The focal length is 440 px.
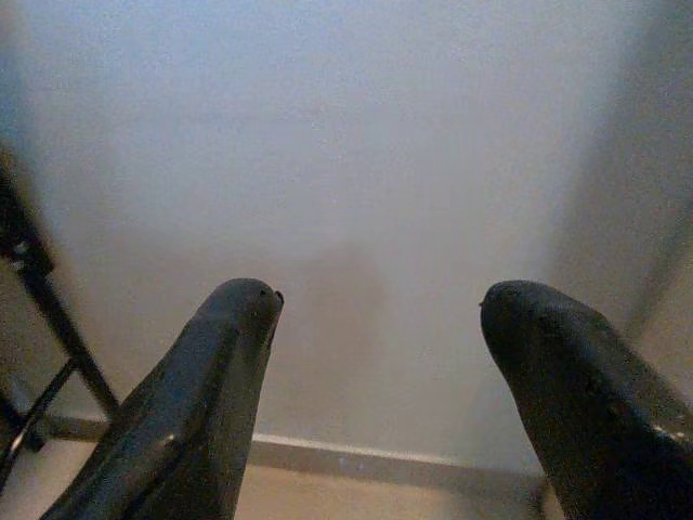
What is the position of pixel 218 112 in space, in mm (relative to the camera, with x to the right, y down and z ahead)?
(-127, -141, 434)

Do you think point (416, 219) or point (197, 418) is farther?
point (416, 219)

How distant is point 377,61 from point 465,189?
15.3 cm

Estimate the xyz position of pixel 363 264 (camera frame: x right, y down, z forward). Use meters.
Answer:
(0.020, 0.012, 0.523)

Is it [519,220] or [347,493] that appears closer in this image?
[519,220]

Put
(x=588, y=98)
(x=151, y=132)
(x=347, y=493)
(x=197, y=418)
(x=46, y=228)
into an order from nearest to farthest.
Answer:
(x=197, y=418)
(x=588, y=98)
(x=151, y=132)
(x=46, y=228)
(x=347, y=493)

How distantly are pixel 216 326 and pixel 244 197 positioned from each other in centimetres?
43.4

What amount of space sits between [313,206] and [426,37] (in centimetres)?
20.3

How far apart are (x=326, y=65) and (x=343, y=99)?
3.3 centimetres

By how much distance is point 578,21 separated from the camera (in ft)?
1.138

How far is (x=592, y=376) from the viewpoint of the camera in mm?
64

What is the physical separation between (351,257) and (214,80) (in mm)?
237

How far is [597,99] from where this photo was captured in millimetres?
380

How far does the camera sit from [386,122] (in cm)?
41.7

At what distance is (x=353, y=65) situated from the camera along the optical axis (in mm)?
390

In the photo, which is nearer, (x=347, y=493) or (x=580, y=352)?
(x=580, y=352)

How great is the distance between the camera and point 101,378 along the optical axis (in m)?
0.672

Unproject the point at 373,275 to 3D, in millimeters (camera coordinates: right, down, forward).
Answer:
(32, 25, 530)

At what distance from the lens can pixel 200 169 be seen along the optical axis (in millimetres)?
478

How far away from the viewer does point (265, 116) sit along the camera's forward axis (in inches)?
16.93

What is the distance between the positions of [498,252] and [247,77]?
31.9cm

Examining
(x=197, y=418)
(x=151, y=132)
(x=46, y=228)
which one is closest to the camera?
(x=197, y=418)

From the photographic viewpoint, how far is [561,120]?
39.6 centimetres
